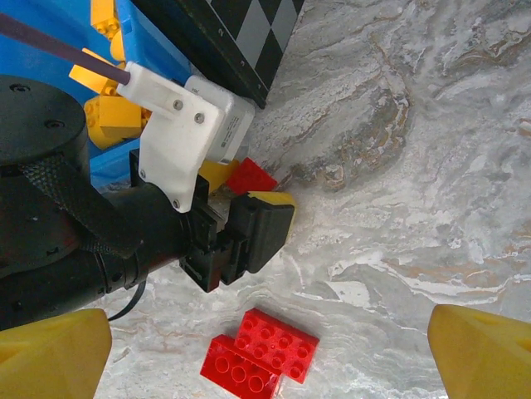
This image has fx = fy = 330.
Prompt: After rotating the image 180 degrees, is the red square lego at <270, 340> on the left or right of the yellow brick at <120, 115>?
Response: left

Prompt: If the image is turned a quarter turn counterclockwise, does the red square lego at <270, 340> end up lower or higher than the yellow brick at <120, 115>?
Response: higher

